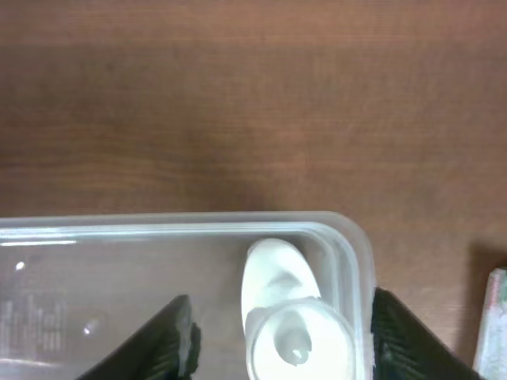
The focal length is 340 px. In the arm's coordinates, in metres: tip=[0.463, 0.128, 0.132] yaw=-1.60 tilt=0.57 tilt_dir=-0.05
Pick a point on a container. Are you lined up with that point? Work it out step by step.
Container: pixel (51, 284)
Where the gripper would land: (265, 269)
Gap right in the image ≈ -0.147 m
Gap up in the image ≈ -0.011 m
Image right, in the arm's axes = (cos(yaw), sin(yaw)) = (cos(-1.60), sin(-1.60)) = (-0.029, -1.000)
Image up, in the arm's axes = (-sin(yaw), cos(yaw)) = (1.000, -0.029)
Move = gap right × image right + gap up × image up = -0.147 × (-0.029, -1.000) + (-0.011) × (1.000, -0.029) = (-0.007, 0.147) m
Target = tip + move = (0.463, 0.128) + (-0.007, 0.147) = (0.456, 0.275) m
Length of the move = √((-0.007)² + 0.147²) = 0.147 m
Lined up (within 0.02 m)? 0.147 ≥ 0.02, so no
